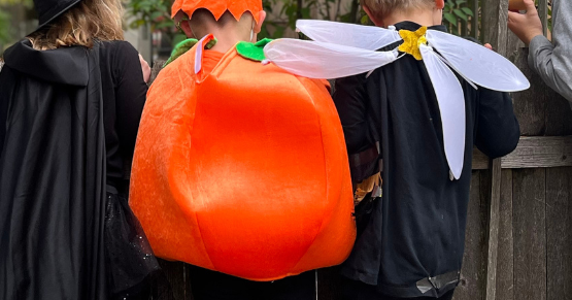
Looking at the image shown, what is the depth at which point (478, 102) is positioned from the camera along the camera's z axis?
2854mm

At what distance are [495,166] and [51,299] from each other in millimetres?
1524

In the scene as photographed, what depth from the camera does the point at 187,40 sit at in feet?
9.79

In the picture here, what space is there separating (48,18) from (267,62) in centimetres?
71

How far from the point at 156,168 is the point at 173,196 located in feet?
0.34

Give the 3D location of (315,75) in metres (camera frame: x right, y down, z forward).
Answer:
(0.08, -0.21, 2.66)

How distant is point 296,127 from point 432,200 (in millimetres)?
509

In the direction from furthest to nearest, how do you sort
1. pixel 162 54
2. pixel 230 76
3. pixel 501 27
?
pixel 162 54 → pixel 501 27 → pixel 230 76

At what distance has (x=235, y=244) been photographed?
256 cm

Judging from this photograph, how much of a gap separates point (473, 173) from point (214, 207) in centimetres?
112

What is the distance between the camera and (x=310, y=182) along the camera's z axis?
259cm

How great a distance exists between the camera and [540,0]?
3.43m

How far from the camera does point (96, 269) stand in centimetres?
282

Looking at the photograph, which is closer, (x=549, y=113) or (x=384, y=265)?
(x=384, y=265)

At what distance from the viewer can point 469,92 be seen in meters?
2.83

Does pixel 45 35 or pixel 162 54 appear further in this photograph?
pixel 162 54

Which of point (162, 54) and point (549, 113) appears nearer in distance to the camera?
point (549, 113)

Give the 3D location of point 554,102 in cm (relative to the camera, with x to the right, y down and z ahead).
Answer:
(93, -16, 329)

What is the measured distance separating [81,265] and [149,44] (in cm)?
403

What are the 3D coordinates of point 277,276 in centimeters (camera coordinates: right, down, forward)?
(-2, 36, 267)

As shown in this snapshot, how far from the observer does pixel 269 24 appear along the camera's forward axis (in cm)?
536

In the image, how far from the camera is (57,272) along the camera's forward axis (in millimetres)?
2785

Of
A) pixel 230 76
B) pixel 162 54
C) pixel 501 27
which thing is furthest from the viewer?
pixel 162 54
